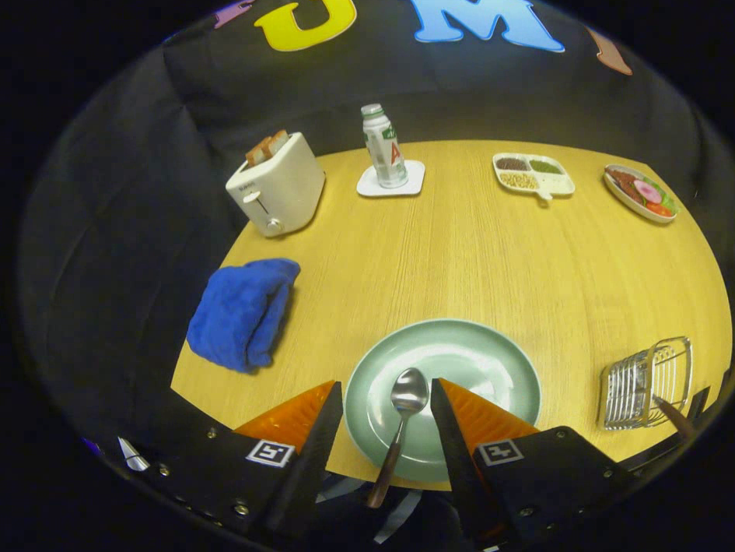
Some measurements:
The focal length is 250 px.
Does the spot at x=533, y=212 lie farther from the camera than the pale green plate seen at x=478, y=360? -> yes
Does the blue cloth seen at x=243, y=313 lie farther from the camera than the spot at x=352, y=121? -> no
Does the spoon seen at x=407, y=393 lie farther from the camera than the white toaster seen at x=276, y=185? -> no
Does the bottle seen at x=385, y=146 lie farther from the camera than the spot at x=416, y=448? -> yes
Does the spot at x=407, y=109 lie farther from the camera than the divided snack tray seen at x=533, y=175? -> yes
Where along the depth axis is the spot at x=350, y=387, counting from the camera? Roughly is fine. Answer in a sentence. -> The depth of the spot at x=350, y=387 is 24 cm.
